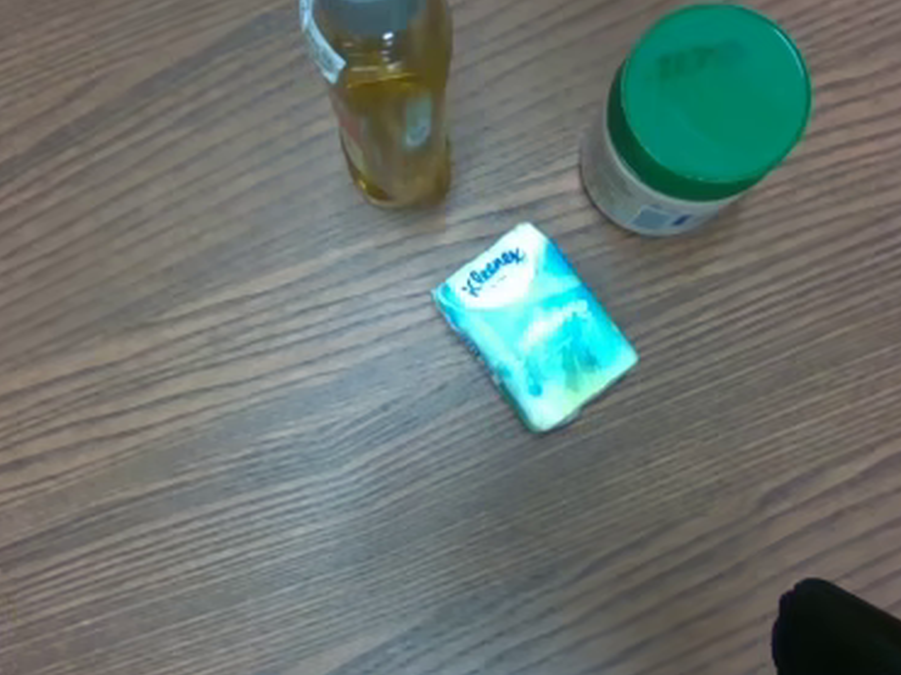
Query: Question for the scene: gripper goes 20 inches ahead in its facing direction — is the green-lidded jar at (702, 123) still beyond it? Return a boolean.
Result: false
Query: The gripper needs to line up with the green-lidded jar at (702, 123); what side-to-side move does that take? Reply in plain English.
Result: 4.0 inches right, approximately.
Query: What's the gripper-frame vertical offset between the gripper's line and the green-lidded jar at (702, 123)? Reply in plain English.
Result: Approximately 0.9 inches up.
